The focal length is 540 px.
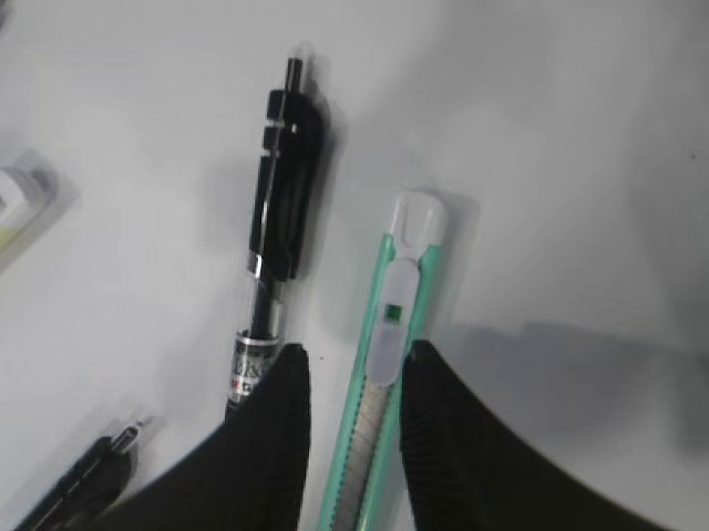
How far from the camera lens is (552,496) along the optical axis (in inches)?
2.57

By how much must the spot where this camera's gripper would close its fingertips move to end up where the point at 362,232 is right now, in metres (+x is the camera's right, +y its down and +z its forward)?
(0.003, -0.029, 0.027)

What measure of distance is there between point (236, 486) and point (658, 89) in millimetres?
130

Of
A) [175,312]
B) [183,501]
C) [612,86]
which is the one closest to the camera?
[183,501]

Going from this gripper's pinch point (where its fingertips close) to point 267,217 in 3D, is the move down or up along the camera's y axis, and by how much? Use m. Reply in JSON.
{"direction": "up", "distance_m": 0.033}

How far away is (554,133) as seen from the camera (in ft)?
0.456

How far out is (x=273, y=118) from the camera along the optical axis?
141 millimetres

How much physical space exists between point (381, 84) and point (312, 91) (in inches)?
0.74

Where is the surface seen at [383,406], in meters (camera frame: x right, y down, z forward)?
(0.007, 0.044, 0.148)

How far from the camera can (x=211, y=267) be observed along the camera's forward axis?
0.155 metres

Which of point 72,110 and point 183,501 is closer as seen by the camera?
point 183,501

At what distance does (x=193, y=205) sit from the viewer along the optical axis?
0.155 meters

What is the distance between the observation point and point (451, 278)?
14.6 centimetres

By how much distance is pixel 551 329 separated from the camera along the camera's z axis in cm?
14.3

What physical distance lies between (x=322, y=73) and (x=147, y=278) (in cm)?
7.7

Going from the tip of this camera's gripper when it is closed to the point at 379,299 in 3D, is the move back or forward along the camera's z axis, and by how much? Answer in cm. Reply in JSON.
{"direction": "forward", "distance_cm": 2.4}

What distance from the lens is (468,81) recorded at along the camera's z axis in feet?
0.463

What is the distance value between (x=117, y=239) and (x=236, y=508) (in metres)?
0.116

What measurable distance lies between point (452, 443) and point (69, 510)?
0.435 feet

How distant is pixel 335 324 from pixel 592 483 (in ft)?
0.260

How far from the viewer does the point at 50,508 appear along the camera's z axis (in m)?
0.156

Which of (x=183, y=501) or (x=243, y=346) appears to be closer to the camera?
(x=183, y=501)

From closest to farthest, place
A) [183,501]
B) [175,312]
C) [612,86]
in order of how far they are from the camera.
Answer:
1. [183,501]
2. [612,86]
3. [175,312]

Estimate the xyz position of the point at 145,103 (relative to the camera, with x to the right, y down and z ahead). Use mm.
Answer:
(-60, -40, 155)

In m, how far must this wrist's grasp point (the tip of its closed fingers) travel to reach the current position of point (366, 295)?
0.031

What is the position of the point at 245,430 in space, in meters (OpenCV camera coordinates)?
(-0.017, 0.028, 0.082)
